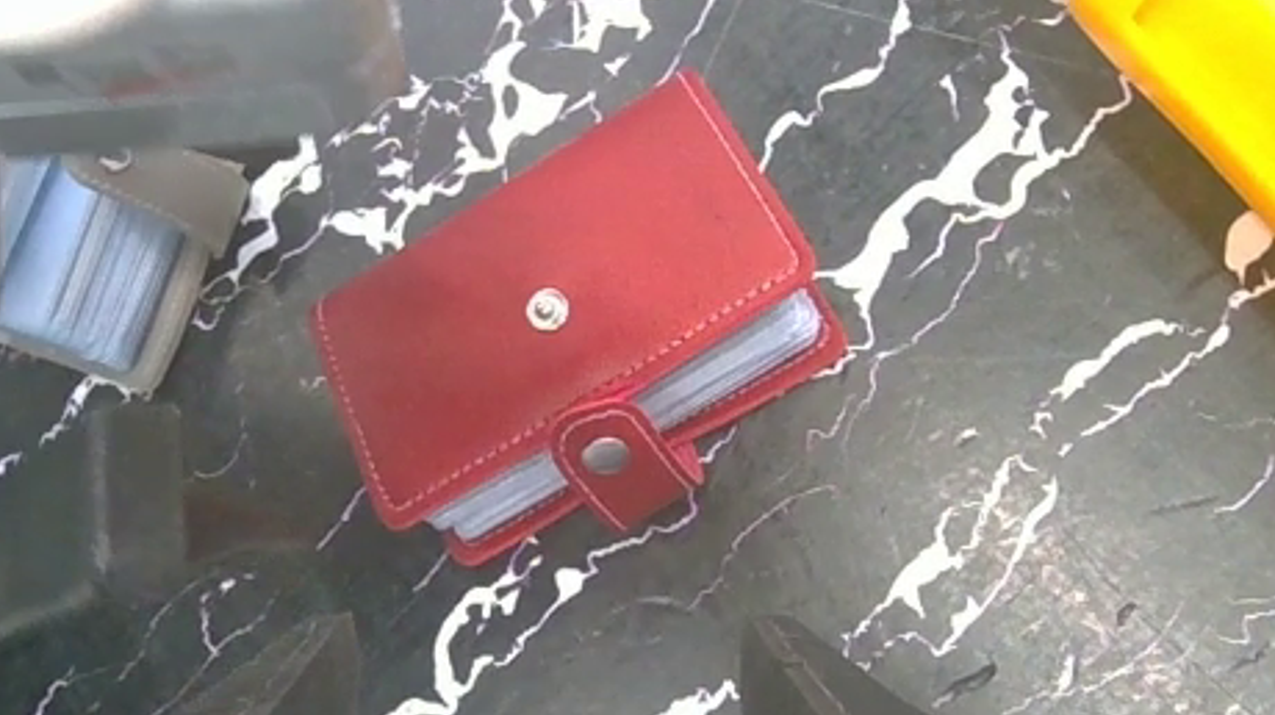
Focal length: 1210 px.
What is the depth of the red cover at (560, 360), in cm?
25.2
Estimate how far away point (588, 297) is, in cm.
25.3
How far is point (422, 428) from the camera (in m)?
0.258
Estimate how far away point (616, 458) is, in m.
0.250
